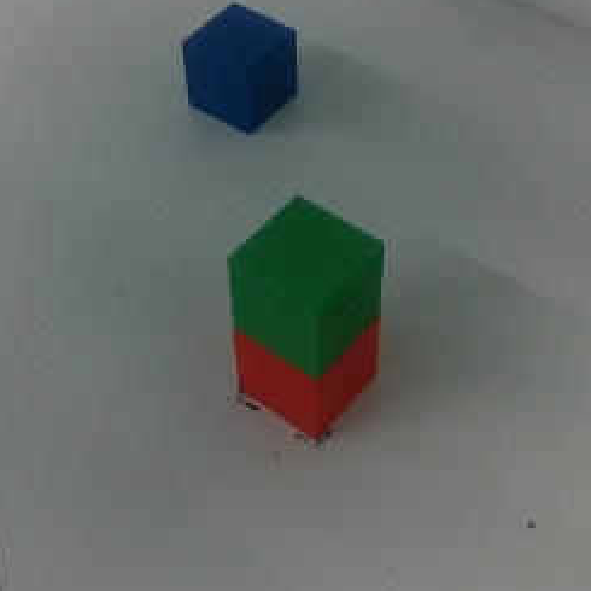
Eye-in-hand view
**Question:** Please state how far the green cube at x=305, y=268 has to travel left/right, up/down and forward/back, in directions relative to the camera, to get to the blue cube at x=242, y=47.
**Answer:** 2.8 cm to the left, 13.1 cm up, 18.9 cm forward

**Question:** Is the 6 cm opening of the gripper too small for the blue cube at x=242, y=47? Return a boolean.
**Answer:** True

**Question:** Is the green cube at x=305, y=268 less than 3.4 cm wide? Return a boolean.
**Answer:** False

